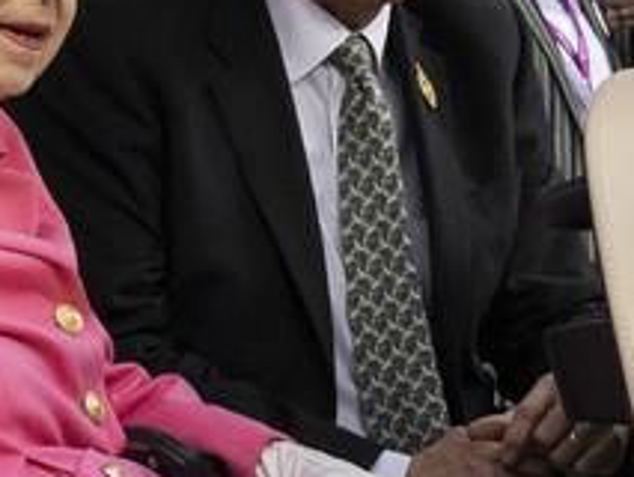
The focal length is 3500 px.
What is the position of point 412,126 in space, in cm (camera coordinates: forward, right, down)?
(399, 11, -13)

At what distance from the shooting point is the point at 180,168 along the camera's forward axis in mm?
3862

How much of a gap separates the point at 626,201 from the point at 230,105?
819 millimetres

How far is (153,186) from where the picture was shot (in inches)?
153

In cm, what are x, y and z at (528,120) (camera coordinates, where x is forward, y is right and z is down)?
(416, 25, -14)

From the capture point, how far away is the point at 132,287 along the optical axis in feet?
12.6

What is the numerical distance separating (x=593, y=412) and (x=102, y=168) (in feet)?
2.60

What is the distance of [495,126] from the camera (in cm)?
407

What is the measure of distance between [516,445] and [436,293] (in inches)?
12.8

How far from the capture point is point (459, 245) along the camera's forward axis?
3.94m

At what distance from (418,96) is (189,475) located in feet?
2.35

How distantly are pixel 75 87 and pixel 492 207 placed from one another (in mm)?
501

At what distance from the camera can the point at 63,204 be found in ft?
12.7

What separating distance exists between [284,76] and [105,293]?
333mm

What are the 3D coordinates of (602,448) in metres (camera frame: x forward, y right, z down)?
(3.66, 0.30, 0.22)

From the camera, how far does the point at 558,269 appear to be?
4.12m

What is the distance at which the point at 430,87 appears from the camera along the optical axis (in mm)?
4027

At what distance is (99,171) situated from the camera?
12.7ft
